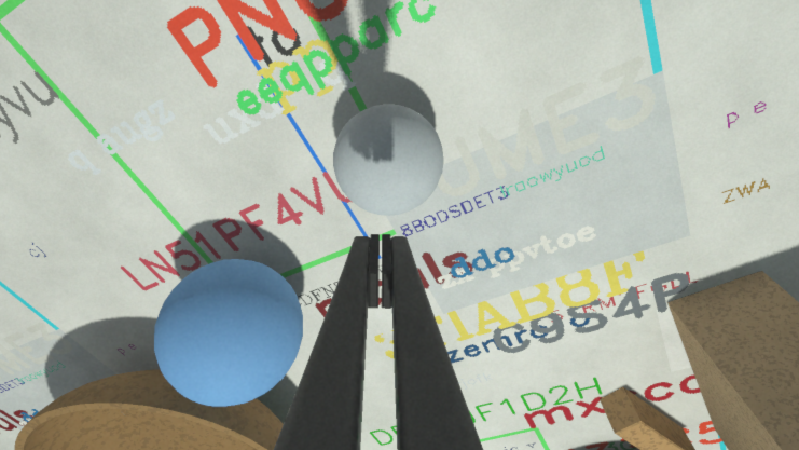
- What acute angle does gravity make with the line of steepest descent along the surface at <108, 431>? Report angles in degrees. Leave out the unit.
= 50
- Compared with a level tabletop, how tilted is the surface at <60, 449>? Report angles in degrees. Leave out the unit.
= 61
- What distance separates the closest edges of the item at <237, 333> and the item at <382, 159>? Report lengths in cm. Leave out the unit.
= 6
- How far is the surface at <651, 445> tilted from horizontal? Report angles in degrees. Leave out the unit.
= 0
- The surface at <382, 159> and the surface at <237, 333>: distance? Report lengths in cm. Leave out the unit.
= 9
